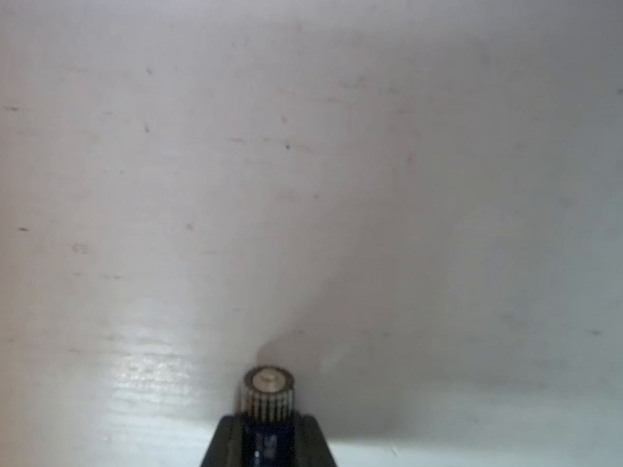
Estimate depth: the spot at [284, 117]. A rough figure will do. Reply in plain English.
Maybe 8 cm.

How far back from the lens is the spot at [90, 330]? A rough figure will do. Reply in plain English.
Approximately 8 cm.

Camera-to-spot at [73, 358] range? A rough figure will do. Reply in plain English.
It's 9 cm away.

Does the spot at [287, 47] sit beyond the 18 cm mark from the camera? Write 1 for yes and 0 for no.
0

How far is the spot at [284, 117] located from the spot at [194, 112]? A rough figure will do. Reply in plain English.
Looks like 2 cm.

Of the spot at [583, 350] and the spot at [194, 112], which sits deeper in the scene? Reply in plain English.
The spot at [583, 350], it's more distant.

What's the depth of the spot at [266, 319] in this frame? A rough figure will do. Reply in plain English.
About 9 cm.

